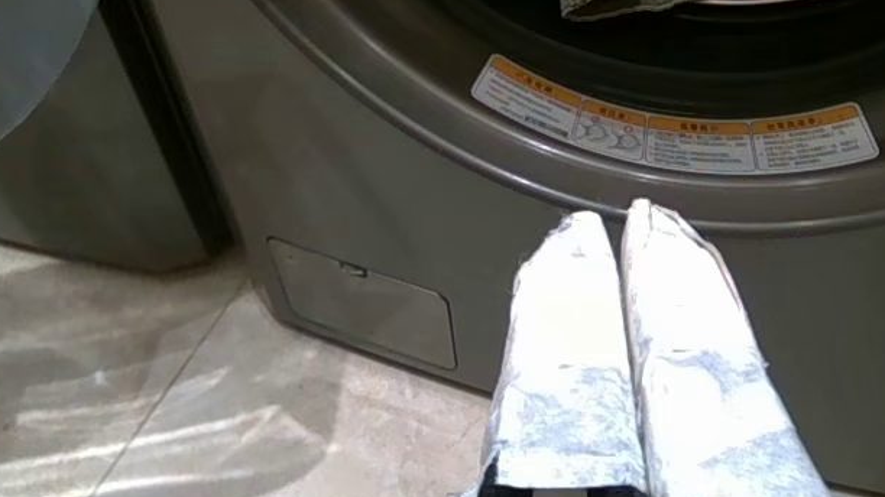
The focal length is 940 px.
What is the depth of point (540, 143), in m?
0.580
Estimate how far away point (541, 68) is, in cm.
56.1
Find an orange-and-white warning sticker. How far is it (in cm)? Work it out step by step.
Position in the image: (814, 140)
Edge pixels: (473, 97), (877, 152)
Size in pixels = √((877 − 473)² + (152 − 97)²) = 408 px
Actual size ≈ 23.9 cm
Depth = focal length × actual size ÷ size in pixels = 940 × 23.9 ÷ 408 = 55.1 cm
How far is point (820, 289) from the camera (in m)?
0.582
